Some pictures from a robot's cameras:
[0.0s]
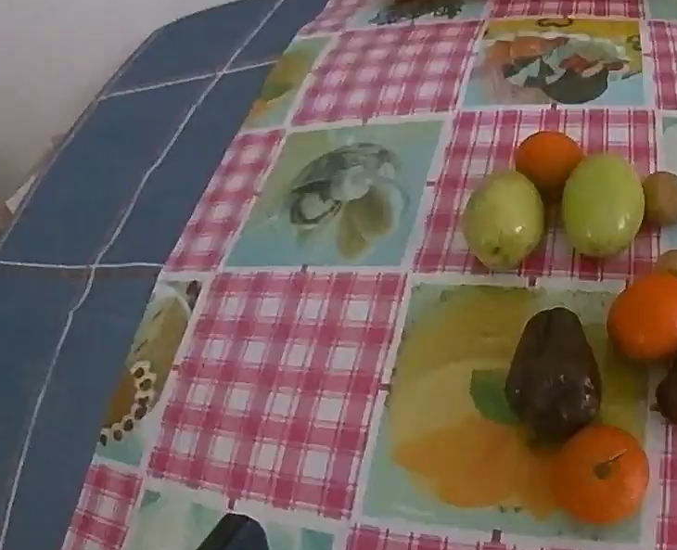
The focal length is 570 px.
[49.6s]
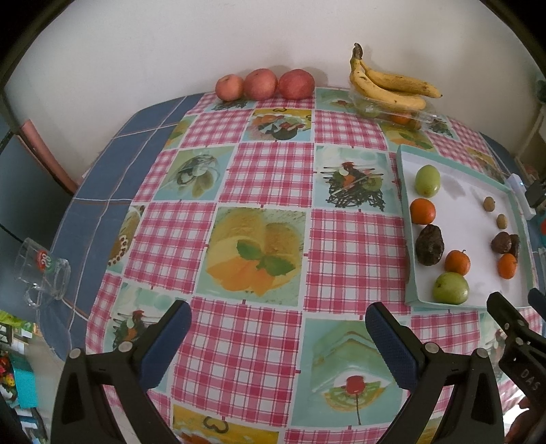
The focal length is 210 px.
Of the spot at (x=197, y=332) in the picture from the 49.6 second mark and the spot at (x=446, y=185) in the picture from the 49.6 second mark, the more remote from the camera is the spot at (x=446, y=185) in the picture from the 49.6 second mark.
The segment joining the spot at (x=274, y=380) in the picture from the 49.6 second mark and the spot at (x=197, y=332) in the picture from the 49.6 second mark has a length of 10 cm.
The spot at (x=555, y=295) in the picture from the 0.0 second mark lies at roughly 25 cm from the camera.
